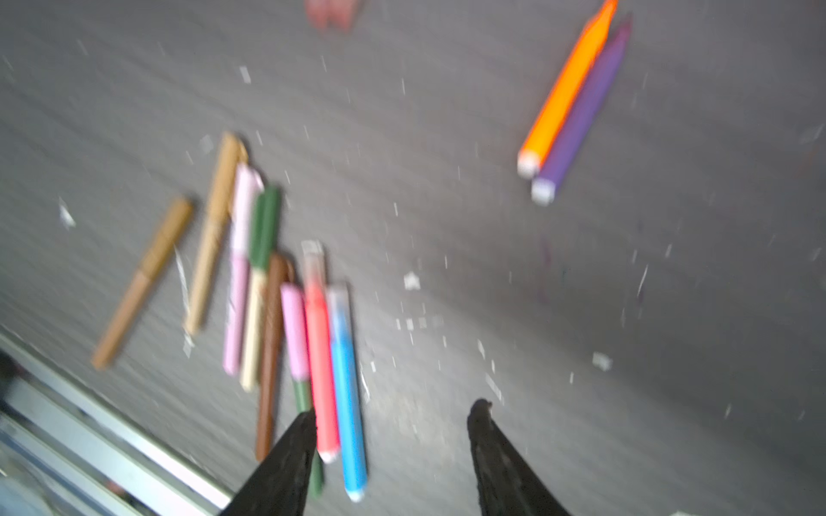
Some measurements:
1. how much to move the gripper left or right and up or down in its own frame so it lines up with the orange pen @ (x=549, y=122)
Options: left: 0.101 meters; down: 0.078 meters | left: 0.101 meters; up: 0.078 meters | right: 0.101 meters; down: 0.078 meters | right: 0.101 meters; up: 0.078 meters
right: 0.101 meters; up: 0.078 meters
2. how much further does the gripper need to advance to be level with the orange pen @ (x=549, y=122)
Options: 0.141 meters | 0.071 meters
0.141 meters
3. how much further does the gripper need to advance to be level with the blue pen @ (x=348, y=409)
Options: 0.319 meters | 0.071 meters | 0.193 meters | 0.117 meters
0.071 meters
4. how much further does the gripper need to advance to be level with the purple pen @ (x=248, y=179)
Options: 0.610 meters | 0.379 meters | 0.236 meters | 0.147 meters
0.147 meters
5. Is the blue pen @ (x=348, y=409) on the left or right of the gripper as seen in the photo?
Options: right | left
left
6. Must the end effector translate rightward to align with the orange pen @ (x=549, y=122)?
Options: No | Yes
Yes
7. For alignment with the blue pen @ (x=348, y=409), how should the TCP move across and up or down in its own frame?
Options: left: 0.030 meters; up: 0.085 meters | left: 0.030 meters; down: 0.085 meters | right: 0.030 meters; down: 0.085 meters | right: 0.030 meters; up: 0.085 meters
left: 0.030 meters; down: 0.085 meters
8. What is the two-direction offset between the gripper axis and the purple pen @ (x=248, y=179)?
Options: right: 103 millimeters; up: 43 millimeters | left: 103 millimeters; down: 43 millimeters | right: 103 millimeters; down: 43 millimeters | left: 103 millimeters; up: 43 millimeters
left: 103 millimeters; up: 43 millimeters
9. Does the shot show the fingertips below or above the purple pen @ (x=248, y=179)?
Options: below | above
below
